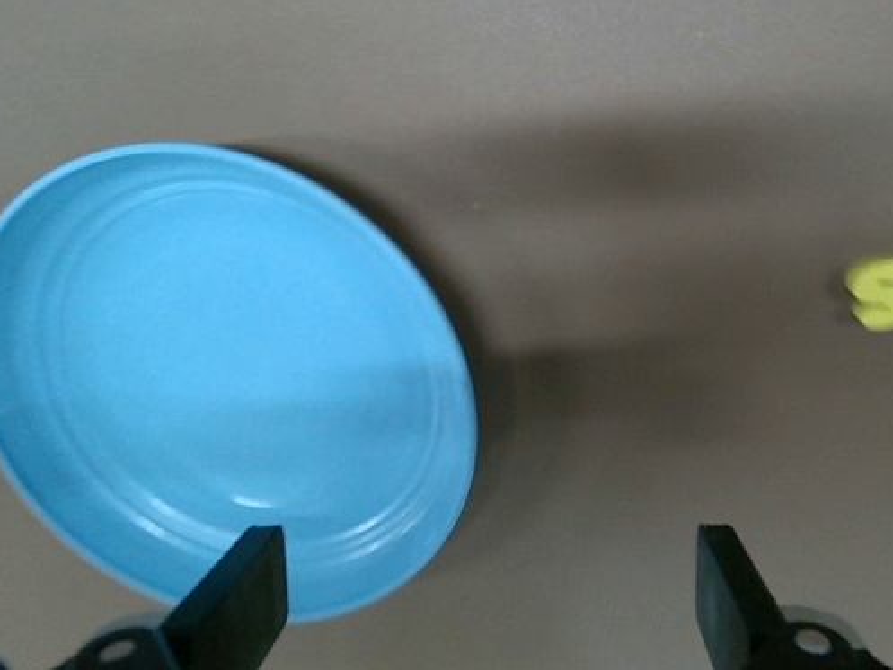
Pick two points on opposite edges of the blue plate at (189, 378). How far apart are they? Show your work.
Real size ~ 19.7 cm
Edge pixels: (25, 190), (412, 576)
Apparent size = sqrt((412 - 25)**2 + (576 - 190)**2) = 547 px
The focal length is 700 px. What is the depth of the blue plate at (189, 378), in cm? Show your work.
Distance from the camera = focal length * real size / apparent size = 700 * 19.7 / 547 = 25.2 cm
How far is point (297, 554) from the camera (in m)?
0.29
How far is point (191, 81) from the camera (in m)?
0.25
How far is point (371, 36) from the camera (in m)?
0.24
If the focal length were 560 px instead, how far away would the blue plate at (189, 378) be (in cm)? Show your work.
Distance from the camera = focal length * real size / apparent size = 560 * 19.7 / 547 = 20.2 cm
